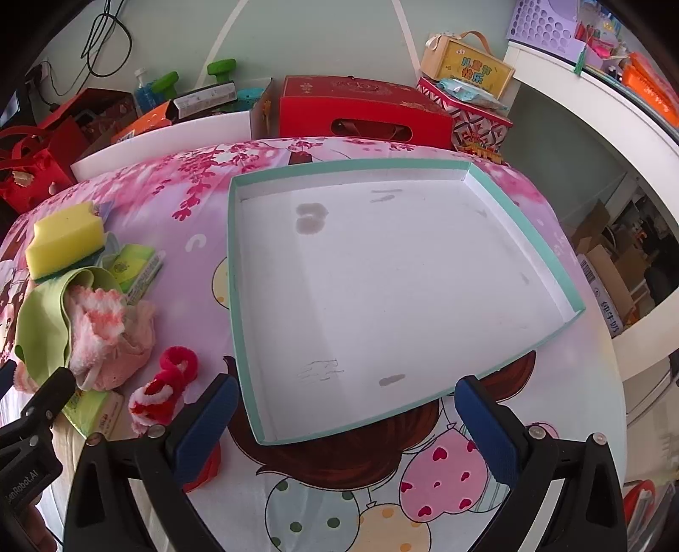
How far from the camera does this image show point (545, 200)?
319 mm

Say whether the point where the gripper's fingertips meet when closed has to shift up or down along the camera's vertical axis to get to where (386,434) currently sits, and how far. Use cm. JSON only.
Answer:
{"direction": "down", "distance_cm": 4.7}

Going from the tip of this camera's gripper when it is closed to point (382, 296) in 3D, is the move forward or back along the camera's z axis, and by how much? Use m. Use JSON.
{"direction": "forward", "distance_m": 0.065}

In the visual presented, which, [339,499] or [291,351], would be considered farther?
[291,351]

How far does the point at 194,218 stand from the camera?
0.22 metres

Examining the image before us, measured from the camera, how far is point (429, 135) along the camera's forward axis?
0.41 meters

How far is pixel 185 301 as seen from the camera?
6.97 inches

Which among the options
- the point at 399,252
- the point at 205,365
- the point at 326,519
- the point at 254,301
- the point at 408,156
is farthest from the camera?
the point at 408,156

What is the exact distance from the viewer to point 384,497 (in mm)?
123

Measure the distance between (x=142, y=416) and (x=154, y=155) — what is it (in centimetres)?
42.6

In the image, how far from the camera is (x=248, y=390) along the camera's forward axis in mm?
130

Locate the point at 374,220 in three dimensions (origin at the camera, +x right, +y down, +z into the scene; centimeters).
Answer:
(2.9, -7.4, 23.7)

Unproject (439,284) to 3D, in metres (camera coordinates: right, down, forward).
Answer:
(0.078, -0.013, 0.205)

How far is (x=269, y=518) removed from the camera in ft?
0.36

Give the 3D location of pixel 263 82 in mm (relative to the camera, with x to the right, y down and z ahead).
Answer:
(-200, -538, 455)

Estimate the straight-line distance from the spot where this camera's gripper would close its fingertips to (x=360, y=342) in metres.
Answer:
0.05

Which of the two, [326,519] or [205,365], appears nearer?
[326,519]

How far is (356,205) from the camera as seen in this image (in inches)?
9.71

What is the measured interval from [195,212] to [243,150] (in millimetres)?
134

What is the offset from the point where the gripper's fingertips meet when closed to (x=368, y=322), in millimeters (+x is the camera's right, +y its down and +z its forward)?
(16, -20, 53)

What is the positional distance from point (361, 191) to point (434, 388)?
8.00 inches

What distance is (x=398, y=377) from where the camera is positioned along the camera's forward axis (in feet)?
0.54

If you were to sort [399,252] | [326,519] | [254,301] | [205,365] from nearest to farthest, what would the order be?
1. [326,519]
2. [205,365]
3. [254,301]
4. [399,252]

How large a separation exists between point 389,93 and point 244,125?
1.028 ft

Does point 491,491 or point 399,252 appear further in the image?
point 399,252

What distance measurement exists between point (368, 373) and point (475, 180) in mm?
281

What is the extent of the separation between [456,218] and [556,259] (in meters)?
0.12
